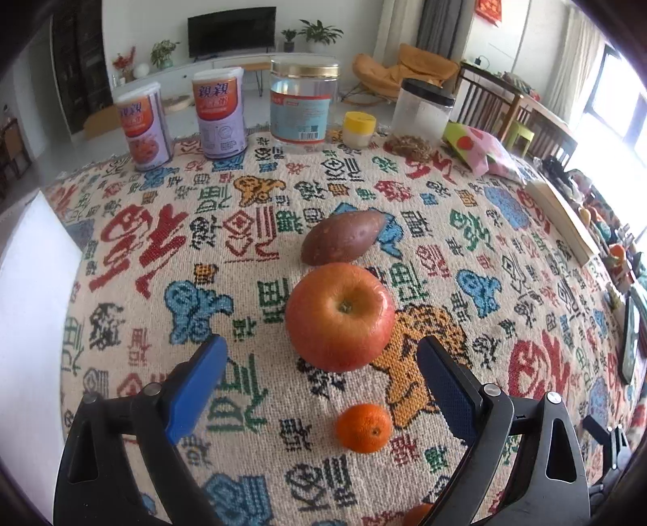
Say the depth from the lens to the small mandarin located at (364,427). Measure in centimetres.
11.7
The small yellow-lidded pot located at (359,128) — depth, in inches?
12.0
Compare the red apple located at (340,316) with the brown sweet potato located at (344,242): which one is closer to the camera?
red apple
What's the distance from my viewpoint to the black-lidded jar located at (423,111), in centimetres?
28.0
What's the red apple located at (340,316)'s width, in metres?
0.062
